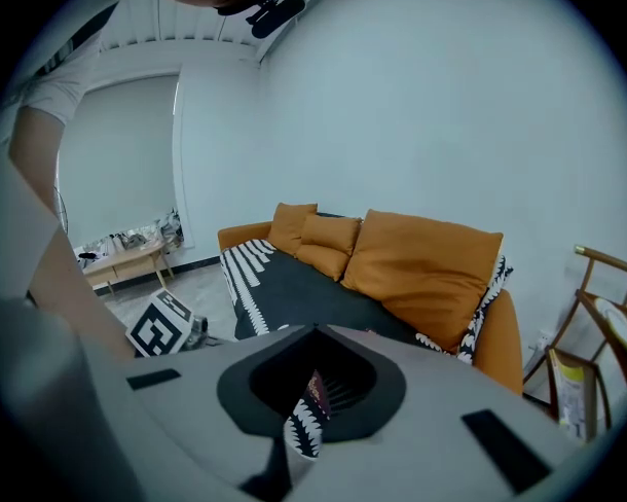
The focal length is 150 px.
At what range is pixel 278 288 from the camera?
0.718m

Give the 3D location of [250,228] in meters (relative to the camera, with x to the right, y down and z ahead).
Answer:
(-0.591, -0.206, 1.405)

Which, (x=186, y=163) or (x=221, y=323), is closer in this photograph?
(x=221, y=323)

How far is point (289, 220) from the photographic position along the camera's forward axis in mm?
1181

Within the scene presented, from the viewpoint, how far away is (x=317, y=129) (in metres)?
0.939

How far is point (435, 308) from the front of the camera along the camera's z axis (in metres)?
0.380

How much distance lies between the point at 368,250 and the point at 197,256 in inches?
82.43

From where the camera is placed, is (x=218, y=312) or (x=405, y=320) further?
(x=218, y=312)

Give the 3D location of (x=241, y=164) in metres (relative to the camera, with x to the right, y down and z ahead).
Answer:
(-0.906, -1.074, 1.708)

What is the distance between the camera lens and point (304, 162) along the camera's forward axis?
112.0 cm

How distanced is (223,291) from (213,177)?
1328 mm

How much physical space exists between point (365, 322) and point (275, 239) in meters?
0.986

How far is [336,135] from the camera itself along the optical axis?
2.719 feet

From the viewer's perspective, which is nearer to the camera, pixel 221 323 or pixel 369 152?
pixel 369 152

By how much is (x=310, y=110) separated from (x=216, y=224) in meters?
1.647

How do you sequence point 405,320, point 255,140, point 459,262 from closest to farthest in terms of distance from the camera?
point 459,262, point 405,320, point 255,140

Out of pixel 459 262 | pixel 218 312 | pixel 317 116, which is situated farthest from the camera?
pixel 218 312

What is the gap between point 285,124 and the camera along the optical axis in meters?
1.225

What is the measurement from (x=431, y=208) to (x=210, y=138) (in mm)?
2239

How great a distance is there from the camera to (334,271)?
0.765m

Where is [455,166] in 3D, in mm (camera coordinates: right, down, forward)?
(533, -322, 415)

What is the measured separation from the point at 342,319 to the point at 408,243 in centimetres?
35.2

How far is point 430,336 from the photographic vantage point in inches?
14.64
